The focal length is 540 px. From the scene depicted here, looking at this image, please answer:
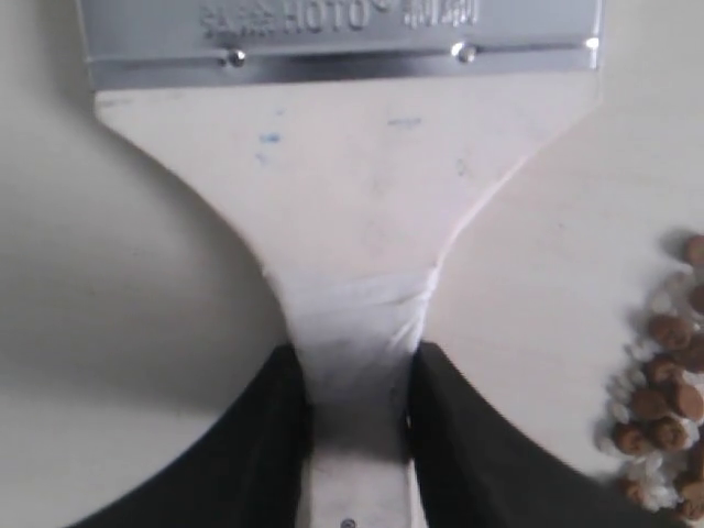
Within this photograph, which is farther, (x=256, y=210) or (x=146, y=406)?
(x=146, y=406)

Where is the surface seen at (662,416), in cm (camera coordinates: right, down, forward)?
(6.6, 3.7, 11.5)

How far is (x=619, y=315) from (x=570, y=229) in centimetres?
2.1

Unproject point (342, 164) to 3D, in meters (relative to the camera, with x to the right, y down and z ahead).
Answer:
(-0.001, -0.013, 0.091)

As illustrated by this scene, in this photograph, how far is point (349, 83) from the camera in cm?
8.8

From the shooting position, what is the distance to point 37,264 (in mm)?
109

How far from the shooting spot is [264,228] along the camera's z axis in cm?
9.5

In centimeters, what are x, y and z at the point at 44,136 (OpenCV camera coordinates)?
(-5.7, -1.9, 10.1)

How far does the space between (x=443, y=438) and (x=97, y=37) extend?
83 mm

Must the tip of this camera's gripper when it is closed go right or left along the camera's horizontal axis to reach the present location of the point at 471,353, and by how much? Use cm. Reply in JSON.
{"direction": "right", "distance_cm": 2.4}

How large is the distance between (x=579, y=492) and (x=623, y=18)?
0.077 meters

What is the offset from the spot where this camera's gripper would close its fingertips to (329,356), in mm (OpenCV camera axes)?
(-5, -10, -19)

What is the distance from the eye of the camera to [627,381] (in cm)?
11.4

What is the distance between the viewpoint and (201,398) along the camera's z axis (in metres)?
0.117

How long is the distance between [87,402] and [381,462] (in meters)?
0.064

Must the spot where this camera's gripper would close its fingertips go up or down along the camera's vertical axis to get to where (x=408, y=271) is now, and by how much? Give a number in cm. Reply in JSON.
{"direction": "up", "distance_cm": 2.6}

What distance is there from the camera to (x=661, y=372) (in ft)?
0.369

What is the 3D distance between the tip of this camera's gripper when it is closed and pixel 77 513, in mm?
72

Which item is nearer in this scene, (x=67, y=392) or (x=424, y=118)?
(x=424, y=118)

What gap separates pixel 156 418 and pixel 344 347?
4.9 cm

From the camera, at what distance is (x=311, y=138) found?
3.56 inches

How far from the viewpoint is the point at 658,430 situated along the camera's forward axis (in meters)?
0.115

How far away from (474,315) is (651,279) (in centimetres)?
3.5

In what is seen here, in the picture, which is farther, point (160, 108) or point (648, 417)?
point (648, 417)

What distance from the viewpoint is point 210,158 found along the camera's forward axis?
0.092 m
